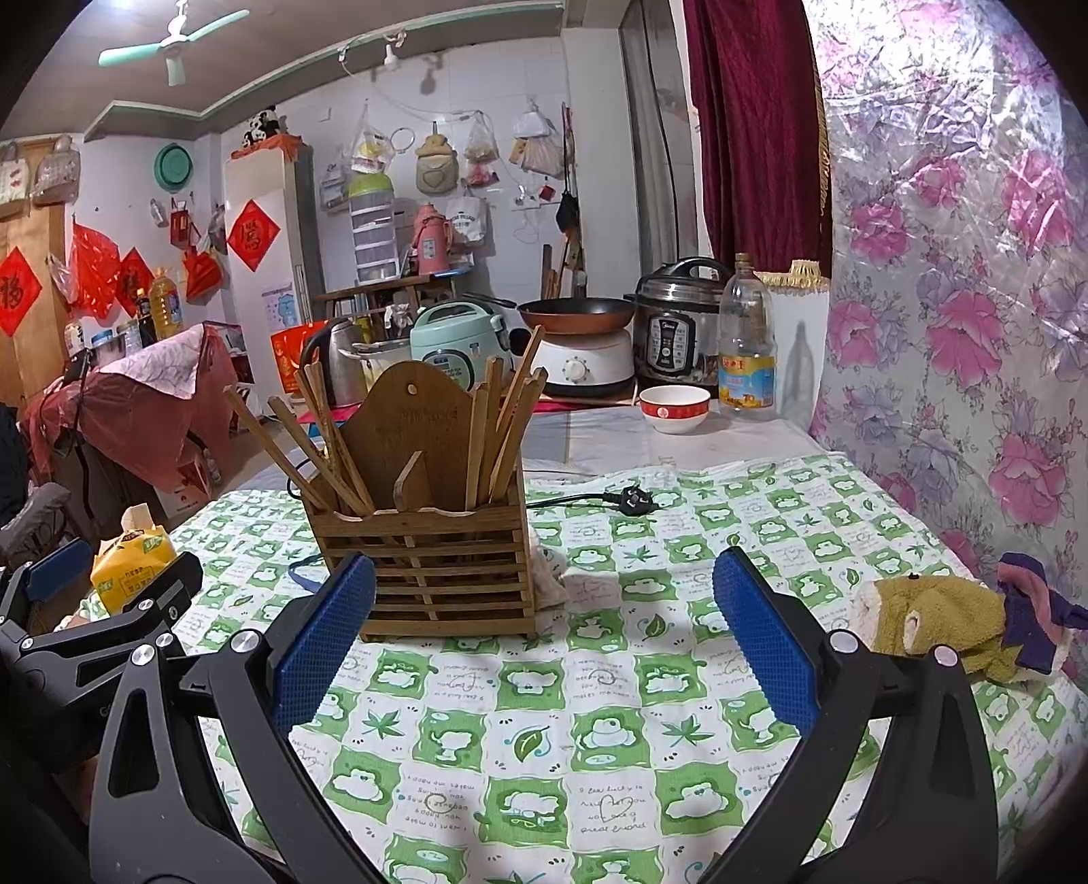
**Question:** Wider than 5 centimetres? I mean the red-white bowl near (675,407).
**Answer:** Yep.

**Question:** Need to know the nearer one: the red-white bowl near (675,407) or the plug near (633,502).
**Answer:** The plug.

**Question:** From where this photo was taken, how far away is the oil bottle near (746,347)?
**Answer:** 66.1 centimetres.

